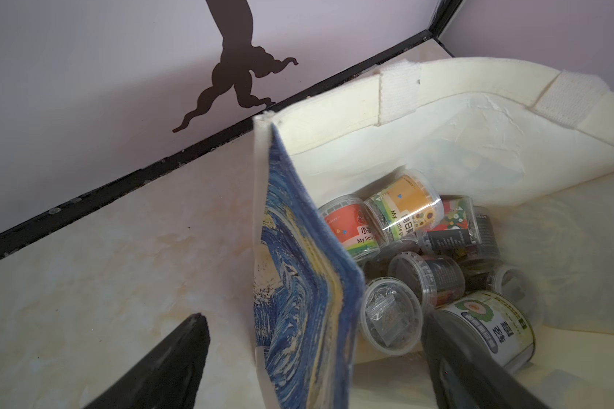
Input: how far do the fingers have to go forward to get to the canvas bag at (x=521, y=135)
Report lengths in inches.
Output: 6.5 in.
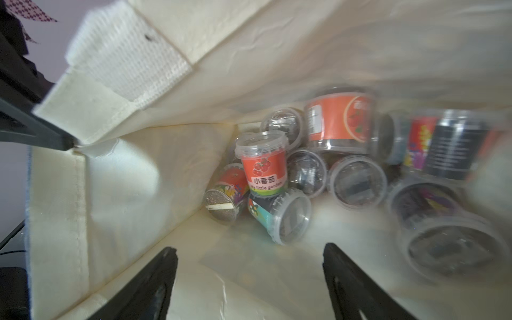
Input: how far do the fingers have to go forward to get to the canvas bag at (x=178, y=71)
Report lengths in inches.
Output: 1.1 in.
